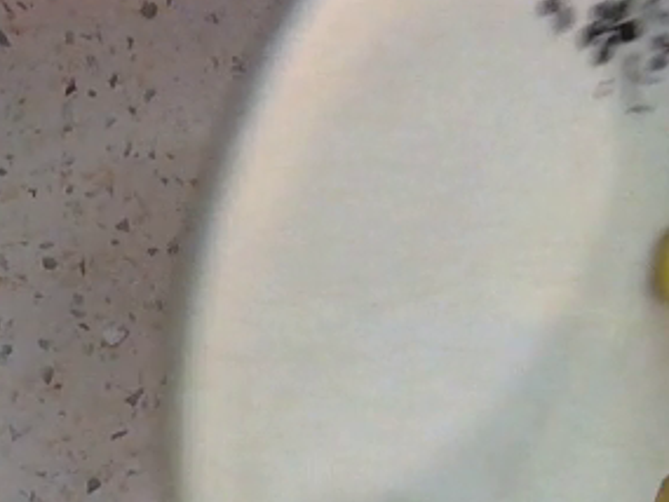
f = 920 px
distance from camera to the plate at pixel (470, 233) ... 6.3 inches
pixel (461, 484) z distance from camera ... 6.6 inches
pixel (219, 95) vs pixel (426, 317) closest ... pixel (426, 317)
